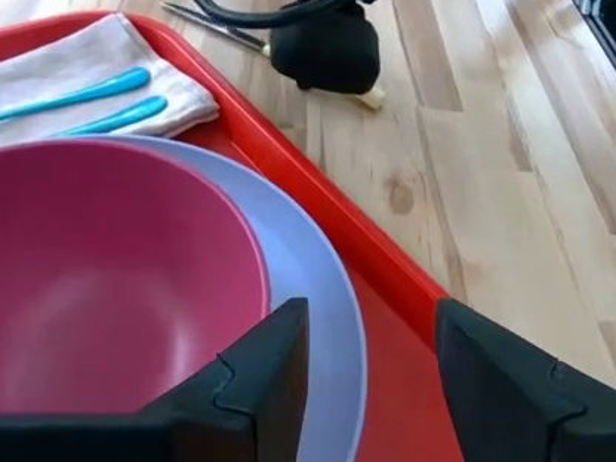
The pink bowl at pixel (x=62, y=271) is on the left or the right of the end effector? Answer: left
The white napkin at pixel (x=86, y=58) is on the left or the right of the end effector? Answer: left
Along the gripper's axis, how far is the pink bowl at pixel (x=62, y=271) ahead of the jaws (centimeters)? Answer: 11.4 cm
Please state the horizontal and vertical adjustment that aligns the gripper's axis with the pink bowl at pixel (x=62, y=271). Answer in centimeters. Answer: left by 14.1 cm, then down by 3.6 cm
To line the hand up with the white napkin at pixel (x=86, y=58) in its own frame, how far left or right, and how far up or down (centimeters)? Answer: left by 19.4 cm, then up by 6.3 cm
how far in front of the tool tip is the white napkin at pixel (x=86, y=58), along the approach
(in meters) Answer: 0.280 m
